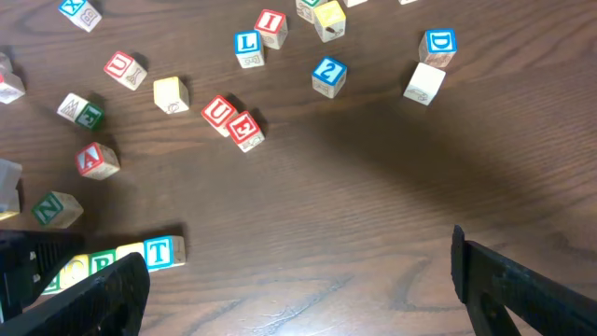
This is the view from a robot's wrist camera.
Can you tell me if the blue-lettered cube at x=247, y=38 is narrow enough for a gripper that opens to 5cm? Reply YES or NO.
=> YES
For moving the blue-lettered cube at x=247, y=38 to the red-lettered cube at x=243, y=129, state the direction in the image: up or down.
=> Down
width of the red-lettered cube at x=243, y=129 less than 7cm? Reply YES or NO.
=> YES
